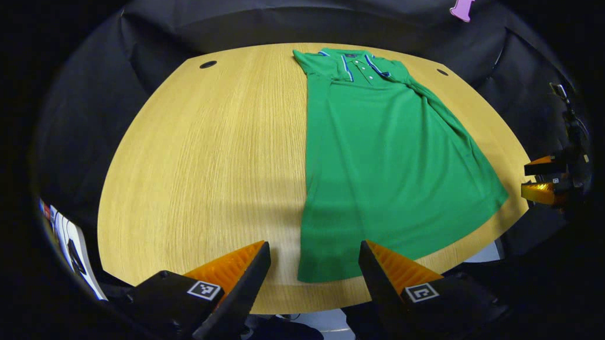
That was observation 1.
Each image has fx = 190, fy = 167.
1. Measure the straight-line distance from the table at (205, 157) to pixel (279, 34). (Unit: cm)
55.1
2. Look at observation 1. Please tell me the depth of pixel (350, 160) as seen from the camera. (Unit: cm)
22.9
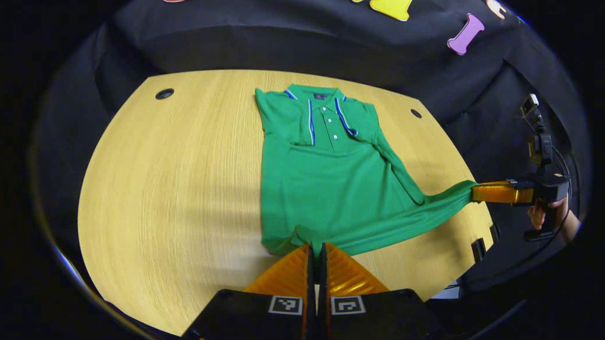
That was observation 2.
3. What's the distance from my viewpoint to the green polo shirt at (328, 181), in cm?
30.8
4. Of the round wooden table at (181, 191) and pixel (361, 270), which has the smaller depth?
pixel (361, 270)
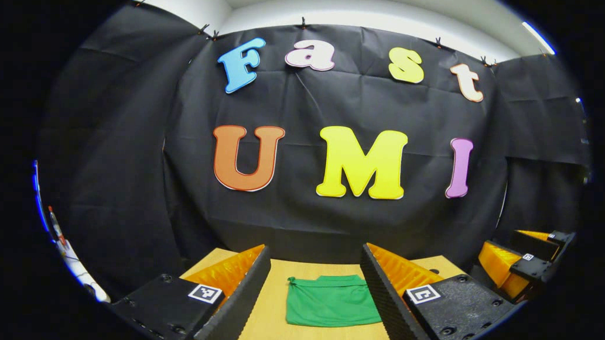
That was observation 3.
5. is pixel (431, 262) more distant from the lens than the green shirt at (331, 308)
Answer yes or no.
yes
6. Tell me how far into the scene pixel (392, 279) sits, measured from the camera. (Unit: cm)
8.1
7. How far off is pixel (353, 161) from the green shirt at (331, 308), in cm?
55.8
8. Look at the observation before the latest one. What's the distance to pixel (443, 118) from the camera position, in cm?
74.7
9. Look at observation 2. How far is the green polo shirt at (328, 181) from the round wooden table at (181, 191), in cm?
24.1
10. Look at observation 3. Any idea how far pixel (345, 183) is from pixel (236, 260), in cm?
58.2
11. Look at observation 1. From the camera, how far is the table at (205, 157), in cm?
23.3
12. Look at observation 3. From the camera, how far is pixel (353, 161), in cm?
64.6
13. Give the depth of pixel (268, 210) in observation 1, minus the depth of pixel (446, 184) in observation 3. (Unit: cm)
-39.1
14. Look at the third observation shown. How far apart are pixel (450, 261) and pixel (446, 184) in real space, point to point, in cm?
48.7
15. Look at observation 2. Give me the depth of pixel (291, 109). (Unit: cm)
40.4
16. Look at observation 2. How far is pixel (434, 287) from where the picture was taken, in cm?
21.0
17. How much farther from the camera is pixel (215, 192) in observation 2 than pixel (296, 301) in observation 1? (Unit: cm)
11.7
